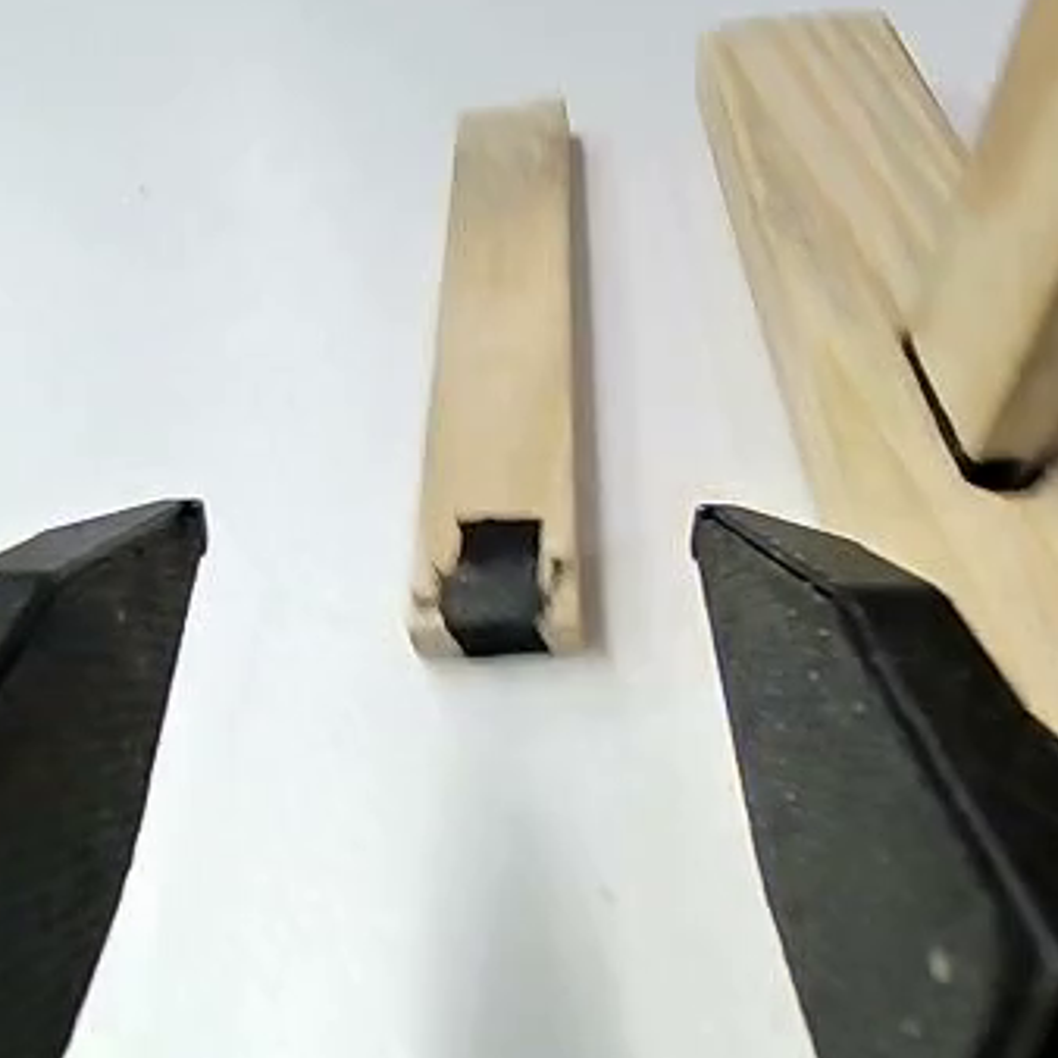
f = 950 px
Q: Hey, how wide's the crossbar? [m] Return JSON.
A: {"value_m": 0.026}
